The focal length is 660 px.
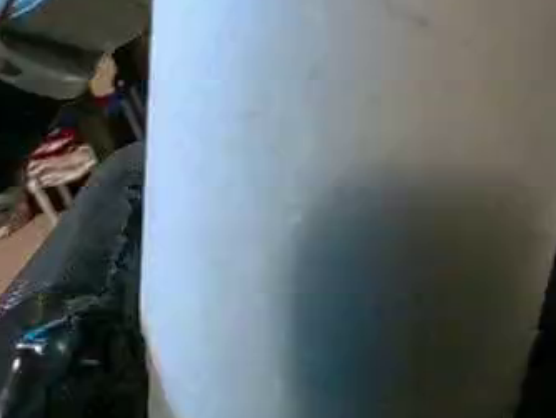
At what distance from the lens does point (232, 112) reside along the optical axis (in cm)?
5.7

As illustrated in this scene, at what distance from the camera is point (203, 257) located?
6.3cm

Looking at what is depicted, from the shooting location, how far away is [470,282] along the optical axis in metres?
0.062

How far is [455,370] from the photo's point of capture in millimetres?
66

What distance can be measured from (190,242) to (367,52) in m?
0.025

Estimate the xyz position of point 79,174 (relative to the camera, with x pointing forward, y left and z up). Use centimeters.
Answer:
(217.9, 67.6, 12.0)

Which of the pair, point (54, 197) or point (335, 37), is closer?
point (335, 37)

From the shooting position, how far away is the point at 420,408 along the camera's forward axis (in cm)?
6.7

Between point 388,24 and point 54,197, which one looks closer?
point 388,24

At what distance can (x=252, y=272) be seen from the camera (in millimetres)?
61

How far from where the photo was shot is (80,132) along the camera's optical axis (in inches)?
85.65

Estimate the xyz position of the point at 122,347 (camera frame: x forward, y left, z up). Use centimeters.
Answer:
(7.0, 1.7, -1.4)

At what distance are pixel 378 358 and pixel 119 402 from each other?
27 millimetres

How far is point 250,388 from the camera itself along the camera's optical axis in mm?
66

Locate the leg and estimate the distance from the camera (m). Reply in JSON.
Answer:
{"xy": [382, 67], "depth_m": 0.052}

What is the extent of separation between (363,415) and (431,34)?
3.7 centimetres
